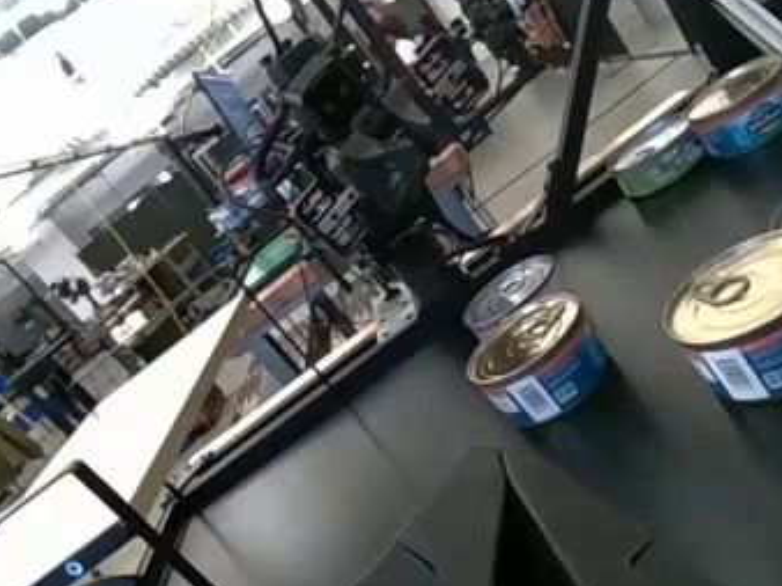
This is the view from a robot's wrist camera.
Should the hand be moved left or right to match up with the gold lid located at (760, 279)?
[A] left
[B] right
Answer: [B]
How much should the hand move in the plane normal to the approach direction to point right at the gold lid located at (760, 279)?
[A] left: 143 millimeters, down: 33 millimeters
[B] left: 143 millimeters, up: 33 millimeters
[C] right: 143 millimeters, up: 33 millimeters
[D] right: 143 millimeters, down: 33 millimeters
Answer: [D]
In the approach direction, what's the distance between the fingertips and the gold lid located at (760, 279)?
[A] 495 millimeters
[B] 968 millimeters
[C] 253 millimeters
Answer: [C]
